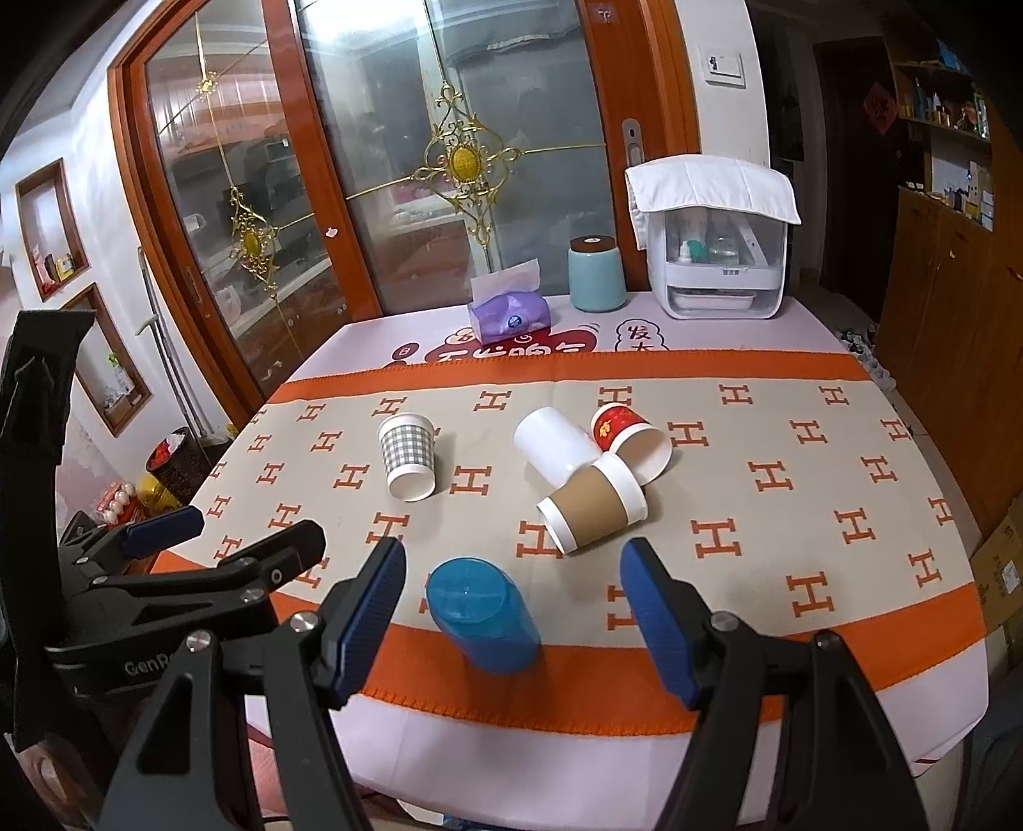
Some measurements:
Query: Were both items moved onto the same ray from the camera without changing their distances, which would be the occluded one, the translucent blue plastic cup at (x=477, y=607) or the grey checked paper cup at (x=406, y=434)?
Result: The grey checked paper cup.
Query: Compared with the translucent blue plastic cup at (x=477, y=607), does the grey checked paper cup at (x=406, y=434) need the focus ring turned more toward infinity?
Result: Yes.
